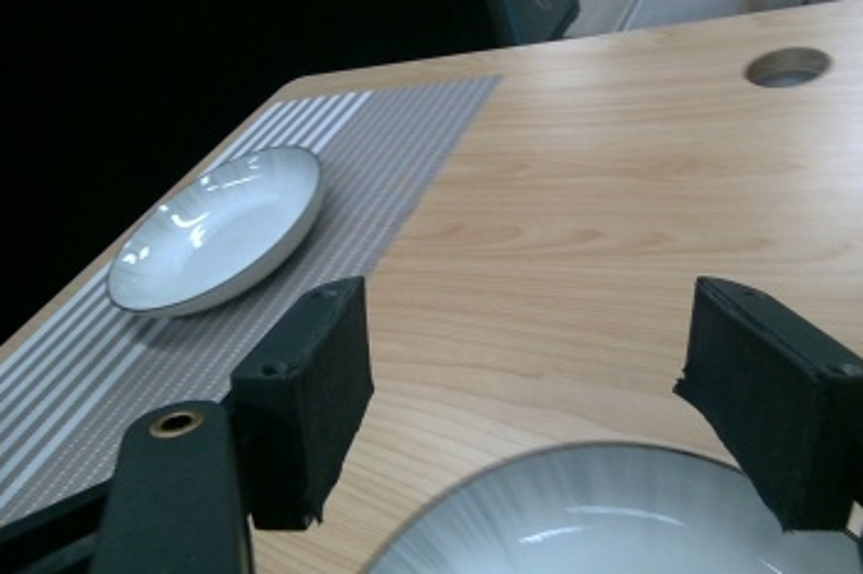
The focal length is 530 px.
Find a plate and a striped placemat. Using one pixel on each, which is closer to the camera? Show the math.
Plate: at (226, 230), depth ≈ 44.5 cm
Striped placemat: at (111, 362), depth ≈ 37.1 cm
Comparison: 37.1 < 44.5
Closer to the camera: striped placemat
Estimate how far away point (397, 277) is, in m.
0.331
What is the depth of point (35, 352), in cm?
41.4
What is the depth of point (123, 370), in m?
0.360
